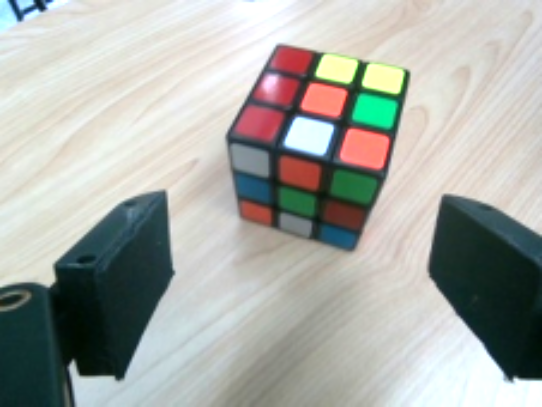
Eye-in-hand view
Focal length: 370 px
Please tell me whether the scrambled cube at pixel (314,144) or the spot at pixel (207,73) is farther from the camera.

the spot at pixel (207,73)

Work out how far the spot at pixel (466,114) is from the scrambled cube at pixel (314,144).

5.1 in

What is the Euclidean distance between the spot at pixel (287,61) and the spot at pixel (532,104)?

6.2 in

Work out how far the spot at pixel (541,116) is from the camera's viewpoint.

8.1 in

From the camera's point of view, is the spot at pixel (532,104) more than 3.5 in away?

yes

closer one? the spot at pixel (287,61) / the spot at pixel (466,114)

the spot at pixel (287,61)

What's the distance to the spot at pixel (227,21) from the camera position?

10.2 in

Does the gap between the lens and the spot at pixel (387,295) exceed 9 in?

no

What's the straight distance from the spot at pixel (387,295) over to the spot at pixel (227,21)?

8.3 in

